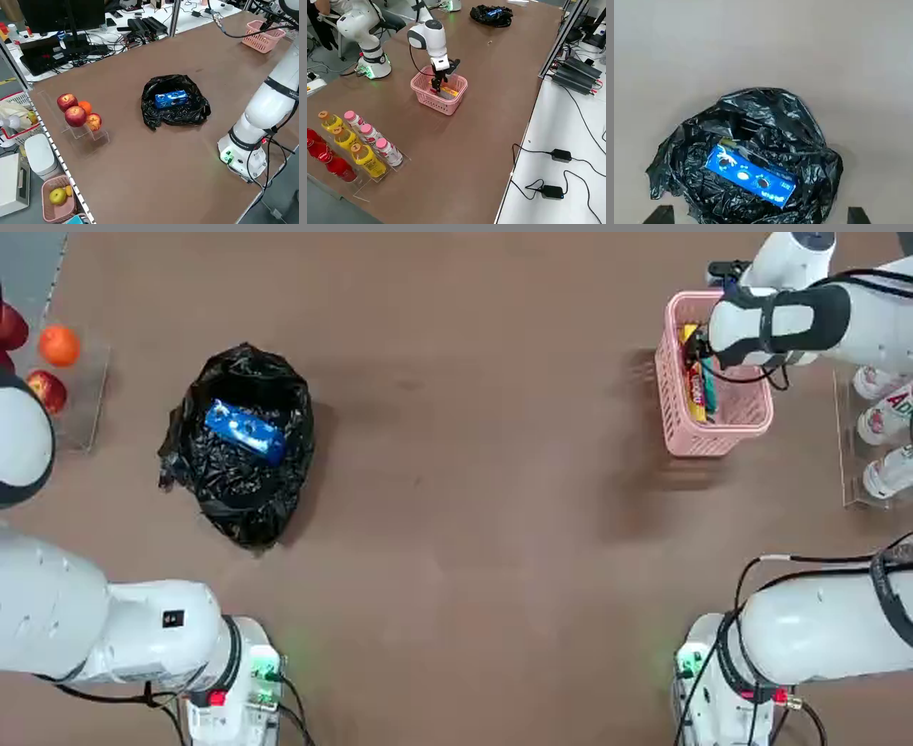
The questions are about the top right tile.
Operator: Give the true size of the blue snack at [750, 172] along its longest axis. A rough figure will do. Tell me briefly.
Robot: Looks like 176 mm.
Operator: How wide does the blue snack at [750, 172] measure? A rough figure will do. Tell me briefly.
Robot: About 65 mm.
Operator: Let me know the depth of the blue snack at [750, 172]. A rough figure will do. Tell me briefly.
Robot: I'd estimate 571 mm.
Operator: For this image, determine the depth of the black bag at [784, 135]. A rough figure will do. Tell me briefly.
Robot: The depth is 523 mm.
